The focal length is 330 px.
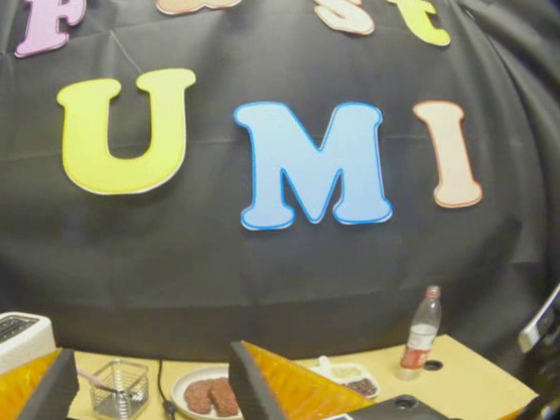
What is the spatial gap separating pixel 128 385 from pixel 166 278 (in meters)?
0.30

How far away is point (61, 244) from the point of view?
2.053ft

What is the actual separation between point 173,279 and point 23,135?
58.2 centimetres

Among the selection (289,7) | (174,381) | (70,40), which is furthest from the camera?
(289,7)

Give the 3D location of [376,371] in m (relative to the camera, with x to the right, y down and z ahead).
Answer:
(0.270, 0.406, 0.657)

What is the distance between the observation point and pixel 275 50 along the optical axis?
78.2cm

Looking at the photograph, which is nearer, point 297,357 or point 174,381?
point 174,381

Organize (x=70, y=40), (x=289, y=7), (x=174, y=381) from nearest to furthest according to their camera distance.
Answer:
(x=174, y=381), (x=70, y=40), (x=289, y=7)

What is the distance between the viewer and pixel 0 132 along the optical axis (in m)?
0.59

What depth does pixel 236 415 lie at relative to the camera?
484 mm

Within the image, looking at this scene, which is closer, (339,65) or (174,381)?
(174,381)

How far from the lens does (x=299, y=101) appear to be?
0.79 meters

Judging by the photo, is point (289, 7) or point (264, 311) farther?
point (289, 7)

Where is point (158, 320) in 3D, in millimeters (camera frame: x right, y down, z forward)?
(-263, 297, 669)

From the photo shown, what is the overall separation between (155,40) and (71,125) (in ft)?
1.17

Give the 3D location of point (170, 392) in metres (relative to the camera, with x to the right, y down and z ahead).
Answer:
(-0.175, 0.410, 0.518)

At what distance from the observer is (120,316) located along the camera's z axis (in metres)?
0.65

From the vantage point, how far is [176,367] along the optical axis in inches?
25.76

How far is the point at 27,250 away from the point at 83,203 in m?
0.21

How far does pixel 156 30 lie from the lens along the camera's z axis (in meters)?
0.72

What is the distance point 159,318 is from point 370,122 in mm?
763

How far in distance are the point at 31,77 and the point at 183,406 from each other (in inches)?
40.39

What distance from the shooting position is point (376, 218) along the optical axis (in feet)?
2.59
